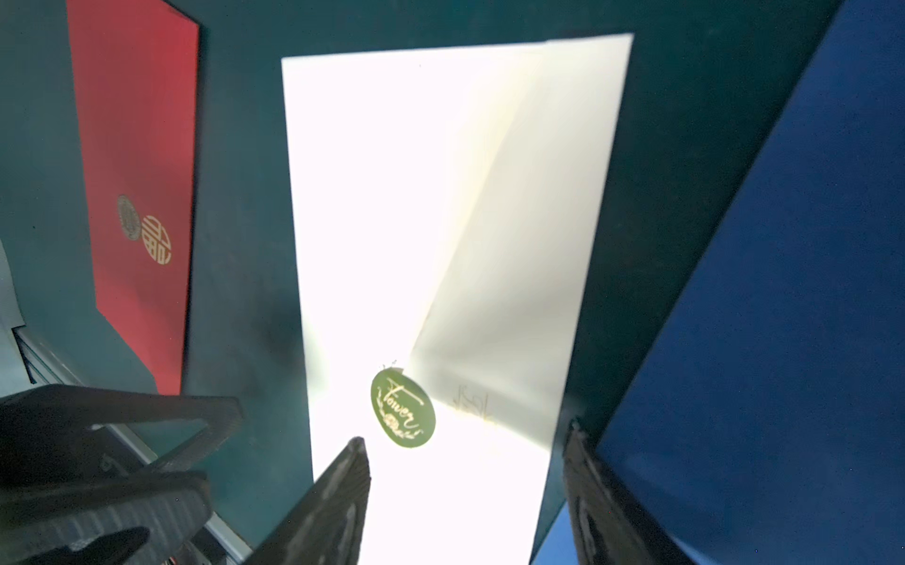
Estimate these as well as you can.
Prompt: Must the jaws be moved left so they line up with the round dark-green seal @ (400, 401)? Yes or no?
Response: Yes.

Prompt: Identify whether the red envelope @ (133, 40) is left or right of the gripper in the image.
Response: Left.

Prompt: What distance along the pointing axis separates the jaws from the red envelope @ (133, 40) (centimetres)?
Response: 11.2 cm.

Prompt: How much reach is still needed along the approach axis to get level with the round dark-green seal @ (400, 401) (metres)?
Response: 0.027 m.

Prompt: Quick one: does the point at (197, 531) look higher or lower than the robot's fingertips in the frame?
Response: Lower.

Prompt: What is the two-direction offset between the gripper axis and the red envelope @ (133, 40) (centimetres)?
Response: Left: 15.3 cm, up: 11.4 cm.

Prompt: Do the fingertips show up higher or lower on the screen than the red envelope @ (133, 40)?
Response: Lower.

